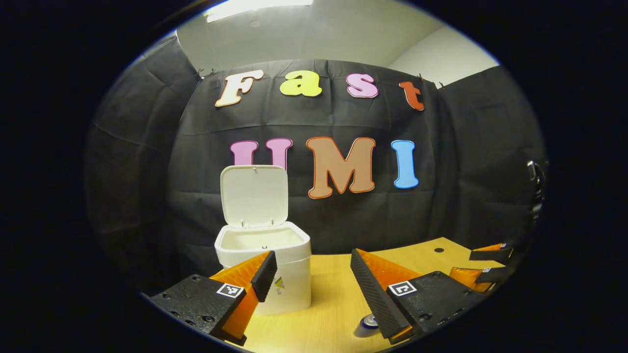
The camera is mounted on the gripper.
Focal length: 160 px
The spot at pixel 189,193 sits 62 cm from the camera.
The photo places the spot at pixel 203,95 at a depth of 65 cm.
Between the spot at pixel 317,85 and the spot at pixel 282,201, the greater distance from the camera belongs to the spot at pixel 317,85.
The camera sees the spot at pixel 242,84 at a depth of 68 cm.
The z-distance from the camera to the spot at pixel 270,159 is 67 cm.
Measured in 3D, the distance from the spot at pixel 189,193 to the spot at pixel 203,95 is 69 cm.
